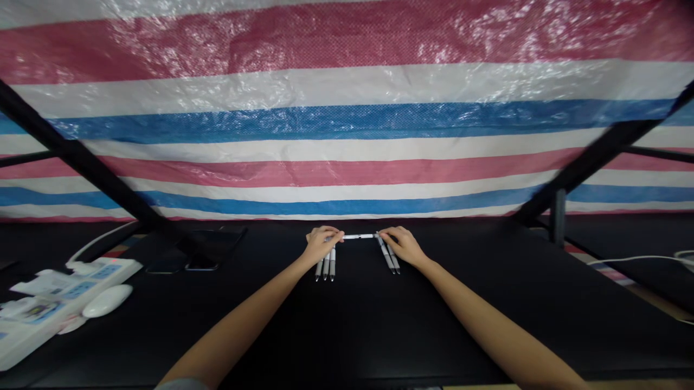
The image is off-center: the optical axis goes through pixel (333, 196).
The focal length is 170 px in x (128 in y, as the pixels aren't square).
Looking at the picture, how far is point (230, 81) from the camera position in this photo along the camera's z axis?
0.25 meters

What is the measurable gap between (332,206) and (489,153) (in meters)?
0.36

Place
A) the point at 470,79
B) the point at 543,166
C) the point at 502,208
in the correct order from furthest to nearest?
the point at 502,208
the point at 543,166
the point at 470,79

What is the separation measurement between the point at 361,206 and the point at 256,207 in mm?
272

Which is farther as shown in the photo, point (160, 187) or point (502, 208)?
point (502, 208)

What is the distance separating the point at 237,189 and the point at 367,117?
1.092 ft

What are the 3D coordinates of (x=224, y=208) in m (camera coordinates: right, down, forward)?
(-0.297, 0.045, 0.466)

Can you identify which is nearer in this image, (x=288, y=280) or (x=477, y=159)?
(x=288, y=280)

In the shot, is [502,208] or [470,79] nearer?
[470,79]

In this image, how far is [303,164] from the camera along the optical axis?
1.178ft

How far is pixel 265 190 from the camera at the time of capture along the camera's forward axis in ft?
1.28

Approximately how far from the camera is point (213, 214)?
1.645 feet

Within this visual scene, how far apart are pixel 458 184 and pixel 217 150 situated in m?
0.55

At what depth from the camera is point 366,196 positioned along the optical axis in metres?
0.40

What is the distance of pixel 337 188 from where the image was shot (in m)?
0.39

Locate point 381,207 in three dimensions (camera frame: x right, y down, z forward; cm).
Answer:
(12.4, 3.9, 44.3)

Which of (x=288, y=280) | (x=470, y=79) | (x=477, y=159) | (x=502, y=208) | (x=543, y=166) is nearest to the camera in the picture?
(x=470, y=79)

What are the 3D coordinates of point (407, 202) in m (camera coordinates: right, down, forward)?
(0.185, 0.023, 0.430)

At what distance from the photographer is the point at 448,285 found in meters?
0.30

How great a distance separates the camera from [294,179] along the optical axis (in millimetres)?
377

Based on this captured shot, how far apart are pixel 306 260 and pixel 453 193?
408mm

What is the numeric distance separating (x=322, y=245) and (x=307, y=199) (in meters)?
0.14

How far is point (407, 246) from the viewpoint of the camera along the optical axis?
370 millimetres
